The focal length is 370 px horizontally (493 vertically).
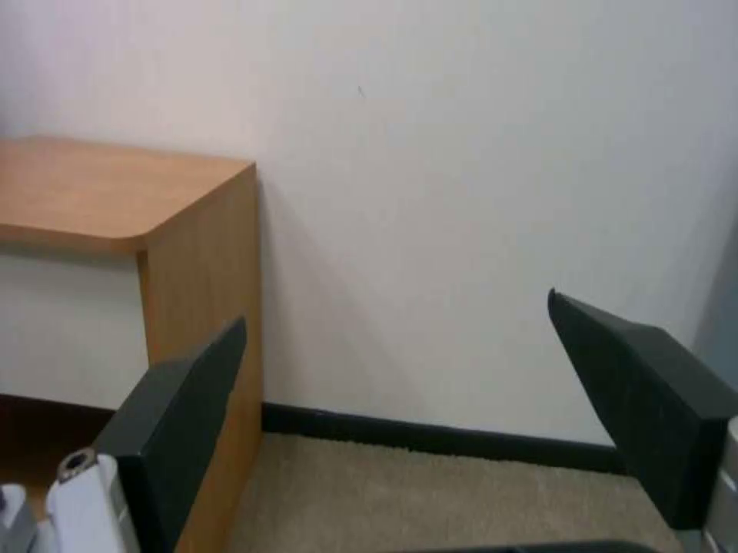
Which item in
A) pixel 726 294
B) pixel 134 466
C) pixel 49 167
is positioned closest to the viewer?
pixel 134 466

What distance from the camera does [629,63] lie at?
578 mm

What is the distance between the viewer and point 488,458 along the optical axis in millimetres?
798

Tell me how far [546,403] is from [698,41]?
52.6 centimetres

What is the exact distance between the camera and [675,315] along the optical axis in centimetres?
68.6

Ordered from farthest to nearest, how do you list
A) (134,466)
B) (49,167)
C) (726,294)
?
(726,294) → (49,167) → (134,466)

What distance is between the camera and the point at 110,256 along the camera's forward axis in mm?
357

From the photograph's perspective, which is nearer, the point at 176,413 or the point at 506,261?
the point at 176,413

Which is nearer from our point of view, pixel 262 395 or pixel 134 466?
pixel 134 466

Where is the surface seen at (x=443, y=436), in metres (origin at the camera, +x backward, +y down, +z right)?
(-0.788, 0.254, 0.158)

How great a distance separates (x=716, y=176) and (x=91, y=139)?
1090 millimetres

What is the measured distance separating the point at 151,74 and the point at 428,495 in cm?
76.7

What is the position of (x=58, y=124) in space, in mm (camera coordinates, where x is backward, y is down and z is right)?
(-661, -208, -561)

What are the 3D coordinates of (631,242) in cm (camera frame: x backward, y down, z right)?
(-65.4, -4.7, 46.8)

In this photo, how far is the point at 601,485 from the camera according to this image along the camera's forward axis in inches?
30.46

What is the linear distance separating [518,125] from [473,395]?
40.3 centimetres

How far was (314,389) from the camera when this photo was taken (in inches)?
30.82

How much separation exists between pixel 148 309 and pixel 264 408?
457 millimetres

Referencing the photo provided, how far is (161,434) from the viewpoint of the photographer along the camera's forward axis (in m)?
0.076

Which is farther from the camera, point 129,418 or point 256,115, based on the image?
point 256,115

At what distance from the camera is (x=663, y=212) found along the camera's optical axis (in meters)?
0.636

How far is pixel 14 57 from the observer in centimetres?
63.6

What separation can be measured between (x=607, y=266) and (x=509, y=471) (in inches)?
14.52
